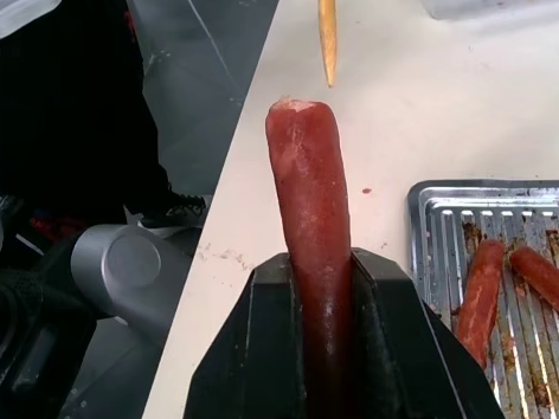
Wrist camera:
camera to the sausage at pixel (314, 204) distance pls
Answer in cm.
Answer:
8.8 cm.
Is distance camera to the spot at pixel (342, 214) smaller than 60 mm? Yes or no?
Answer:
No.
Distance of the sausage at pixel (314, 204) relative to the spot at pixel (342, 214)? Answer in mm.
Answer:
6 mm.
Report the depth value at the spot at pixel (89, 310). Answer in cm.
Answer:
43.1 cm.
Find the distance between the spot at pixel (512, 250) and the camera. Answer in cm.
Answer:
26.4 cm.
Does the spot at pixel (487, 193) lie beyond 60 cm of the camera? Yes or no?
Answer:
No.
